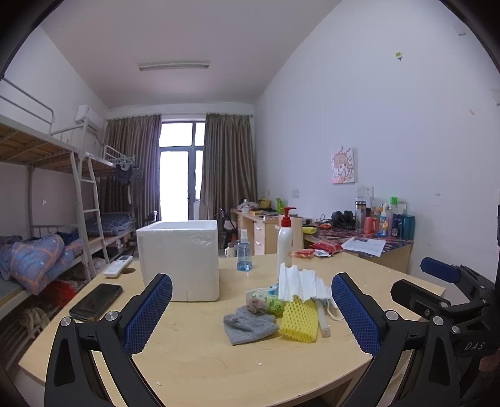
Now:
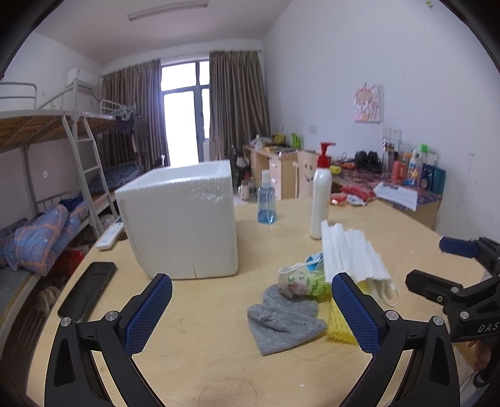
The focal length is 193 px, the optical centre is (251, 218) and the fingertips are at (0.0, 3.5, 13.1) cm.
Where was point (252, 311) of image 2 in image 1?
[226, 316]
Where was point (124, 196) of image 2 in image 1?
[144, 234]
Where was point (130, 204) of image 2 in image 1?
[146, 241]
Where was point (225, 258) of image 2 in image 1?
[210, 287]
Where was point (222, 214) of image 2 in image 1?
[209, 255]
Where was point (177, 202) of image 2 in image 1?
[180, 244]
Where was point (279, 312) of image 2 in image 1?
[245, 319]
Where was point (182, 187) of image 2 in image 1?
[184, 233]
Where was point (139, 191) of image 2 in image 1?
[155, 232]
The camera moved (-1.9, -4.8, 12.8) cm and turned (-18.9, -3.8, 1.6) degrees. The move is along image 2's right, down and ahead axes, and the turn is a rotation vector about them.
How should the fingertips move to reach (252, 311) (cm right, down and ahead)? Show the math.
Same point in image 1: (226, 316)
Lens distortion: too large to triangulate
Depth by eye ≈ 21.1 cm
Right of the camera ≈ 0.1 cm
Down from the camera ≈ 11.0 cm
Offset = (right, down, depth) - fingertips = (0.1, 11.0, 21.1) - (0.0, 3.5, 13.1) = (0.1, 7.5, 8.0) cm
If I closed now, would that point be between the fingertips? no
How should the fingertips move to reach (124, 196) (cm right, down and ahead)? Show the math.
Same point in image 1: (144, 234)
Lens distortion: too large to triangulate
Depth by eye ≈ 22.5 cm
Right of the camera ≈ -17.6 cm
Down from the camera ≈ -3.0 cm
Offset = (right, down, depth) - fingertips = (-17.6, -3.0, 22.5) - (0.0, 3.5, 13.1) = (-17.6, -6.5, 9.4) cm
If I closed now, would that point be between the fingertips? no
